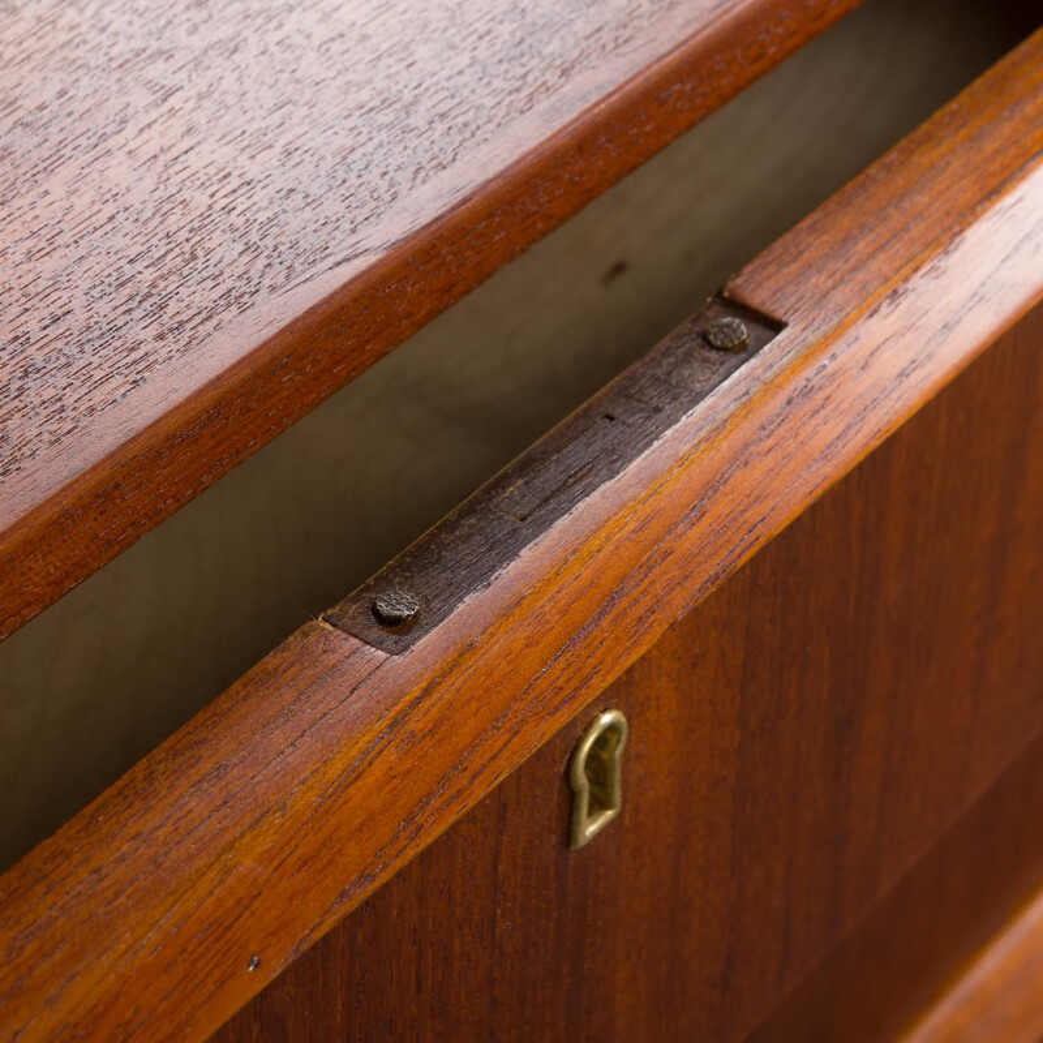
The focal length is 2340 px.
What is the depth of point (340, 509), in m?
0.346
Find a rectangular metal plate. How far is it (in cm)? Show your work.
Position in the image: (550, 479)
Edges: (355, 635), (754, 314)
Size in the image = sqrt((754 - 355)^2 + (635 - 314)^2) = 512 px
Actual size ≈ 6.0 cm
Depth = focal length * actual size / size in the image = 2340 * 6.0 / 512 = 27.4 cm
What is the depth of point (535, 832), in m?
0.274
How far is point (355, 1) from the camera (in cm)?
31.0
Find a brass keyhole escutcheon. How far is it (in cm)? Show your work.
Position in the image: (596, 776)
Edges: (582, 846), (610, 709)
Size in the image = sqrt((610 - 582)^2 + (846 - 709)^2) = 140 px
Actual size ≈ 1.6 cm
Depth = focal length * actual size / size in the image = 2340 * 1.6 / 140 = 26.7 cm
